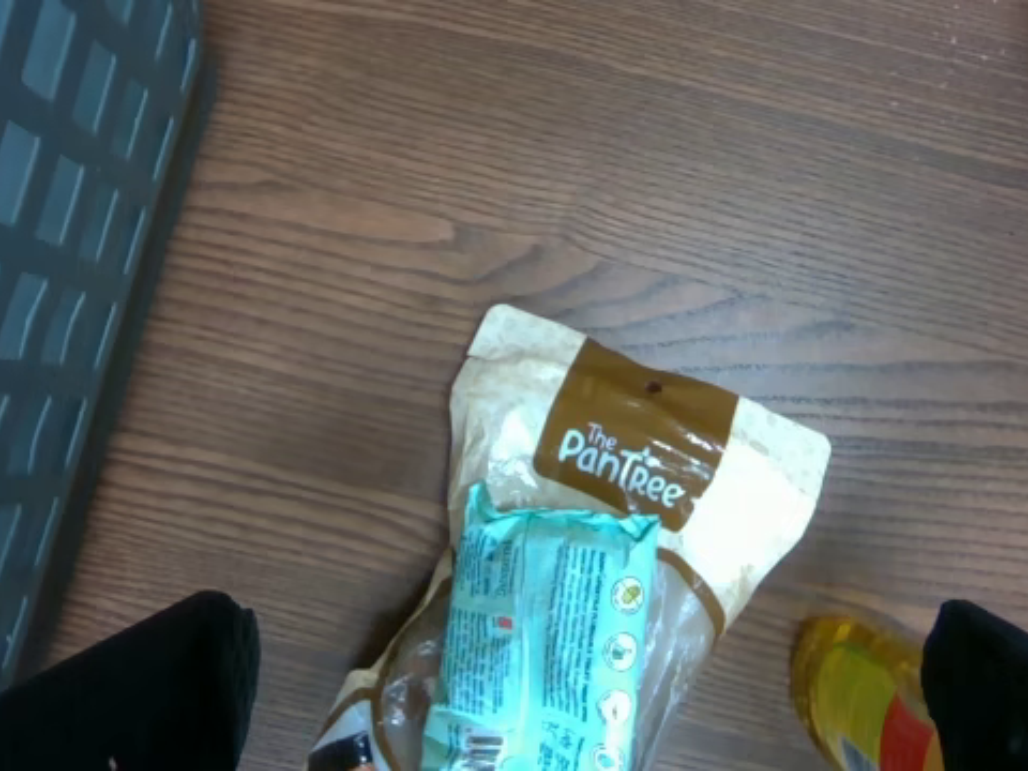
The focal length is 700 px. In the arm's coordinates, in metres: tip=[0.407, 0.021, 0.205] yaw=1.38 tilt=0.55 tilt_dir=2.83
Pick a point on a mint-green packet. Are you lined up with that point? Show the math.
Mint-green packet: at (536, 699)
Spot straight below the gripper: (541, 521)
Offset right in the image ≈ -0.001 m
Offset up in the image ≈ -0.063 m
Image right, in the arm's axes = (cos(yaw), sin(yaw)) = (cos(1.38), sin(1.38)) = (0.190, 0.982)
Image up, in the arm's axes = (-sin(yaw), cos(yaw)) = (-0.982, 0.190)
Move = offset right × image right + offset up × image up = -0.001 × (0.190, 0.982) + (-0.063) × (-0.982, 0.190) = (0.062, -0.013) m
Goal = tip + move = (0.407, 0.021) + (0.062, -0.013) = (0.469, 0.008) m
Distance to move = √(0.062² + (-0.013)²) = 0.063 m
Lined up (within 0.02 m)? 0.063 ≥ 0.02, so no
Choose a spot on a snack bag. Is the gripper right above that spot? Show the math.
Snack bag: at (592, 435)
Spot straight below the gripper: (541, 521)
Offset right in the image ≈ 0.019 m
Offset up in the image ≈ 0.031 m
Image right, in the arm's axes = (cos(yaw), sin(yaw)) = (cos(1.38), sin(1.38)) = (0.190, 0.982)
Image up, in the arm's axes = (-sin(yaw), cos(yaw)) = (-0.982, 0.190)
Move = offset right × image right + offset up × image up = 0.019 × (0.190, 0.982) + 0.031 × (-0.982, 0.190) = (-0.027, 0.025) m
Goal = tip + move = (0.407, 0.021) + (-0.027, 0.025) = (0.380, 0.046) m
Distance to move = √((-0.027)² + 0.025²) = 0.037 m
Lined up (within 0.02 m)? 0.037 ≥ 0.02, so no
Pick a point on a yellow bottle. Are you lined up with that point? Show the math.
Yellow bottle: at (855, 667)
Spot straight below the gripper: (541, 521)
Offset right in the image ≈ 0.121 m
Offset up in the image ≈ -0.055 m
Image right, in the arm's axes = (cos(yaw), sin(yaw)) = (cos(1.38), sin(1.38)) = (0.190, 0.982)
Image up, in the arm's axes = (-sin(yaw), cos(yaw)) = (-0.982, 0.190)
Move = offset right × image right + offset up × image up = 0.121 × (0.190, 0.982) + (-0.055) × (-0.982, 0.190) = (0.077, 0.108) m
Goal = tip + move = (0.407, 0.021) + (0.077, 0.108) = (0.484, 0.129) m
Distance to move = √(0.077² + 0.108²) = 0.133 m
Lined up (within 0.02 m)? 0.133 ≥ 0.02, so no
